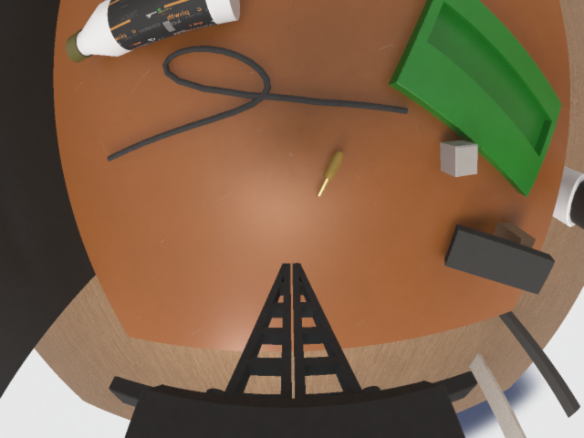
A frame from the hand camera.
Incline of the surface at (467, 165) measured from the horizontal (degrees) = 0
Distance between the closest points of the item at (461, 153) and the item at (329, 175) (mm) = 95
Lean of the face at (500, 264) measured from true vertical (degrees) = 58
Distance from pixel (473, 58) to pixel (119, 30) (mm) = 299
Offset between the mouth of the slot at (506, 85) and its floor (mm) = 13
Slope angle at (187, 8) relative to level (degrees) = 46
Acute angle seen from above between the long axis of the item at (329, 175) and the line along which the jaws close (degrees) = 65
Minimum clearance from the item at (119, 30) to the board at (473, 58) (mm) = 129
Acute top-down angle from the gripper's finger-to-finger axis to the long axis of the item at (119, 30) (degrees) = 4
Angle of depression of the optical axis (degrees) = 66
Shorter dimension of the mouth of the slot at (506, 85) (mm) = 53
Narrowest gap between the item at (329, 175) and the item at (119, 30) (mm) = 131
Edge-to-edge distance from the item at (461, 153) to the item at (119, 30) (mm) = 198
